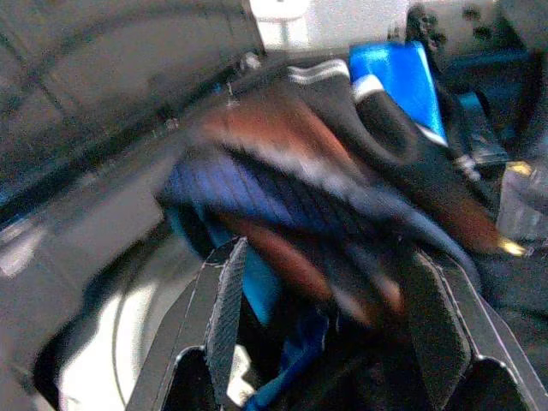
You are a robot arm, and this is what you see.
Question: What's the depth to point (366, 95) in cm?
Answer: 10.8 centimeters

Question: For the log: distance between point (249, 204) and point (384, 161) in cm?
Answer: 4.2 centimeters

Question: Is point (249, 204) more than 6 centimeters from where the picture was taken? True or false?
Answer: true

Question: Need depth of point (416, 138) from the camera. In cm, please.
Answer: 10.1 centimeters

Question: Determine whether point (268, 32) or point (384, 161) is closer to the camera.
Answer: point (384, 161)

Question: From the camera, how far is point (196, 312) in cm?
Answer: 7.7 centimeters

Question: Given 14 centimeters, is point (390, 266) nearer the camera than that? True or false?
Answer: true

